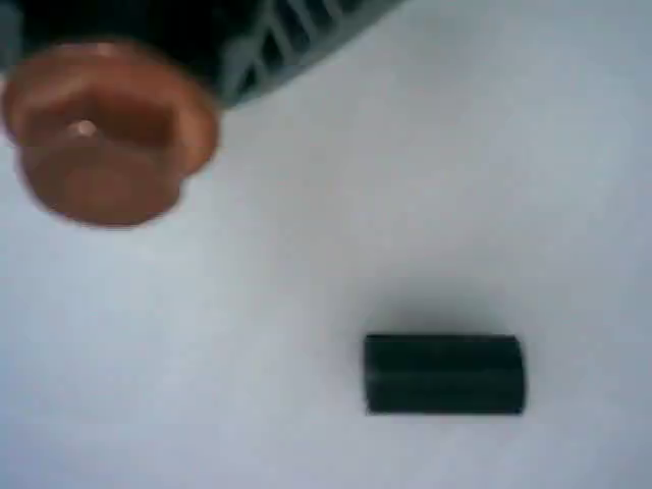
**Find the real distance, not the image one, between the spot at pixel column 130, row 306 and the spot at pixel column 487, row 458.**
171 millimetres or so.

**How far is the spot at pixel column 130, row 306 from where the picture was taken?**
Depth: 219 millimetres.

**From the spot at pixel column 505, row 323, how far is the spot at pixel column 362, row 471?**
Straight line: 96 millimetres.

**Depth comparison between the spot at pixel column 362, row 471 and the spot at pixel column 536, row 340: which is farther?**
Looks like the spot at pixel column 536, row 340.

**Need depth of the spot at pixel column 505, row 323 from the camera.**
I'd say 222 millimetres.

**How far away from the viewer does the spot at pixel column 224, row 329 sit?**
215 millimetres or so.

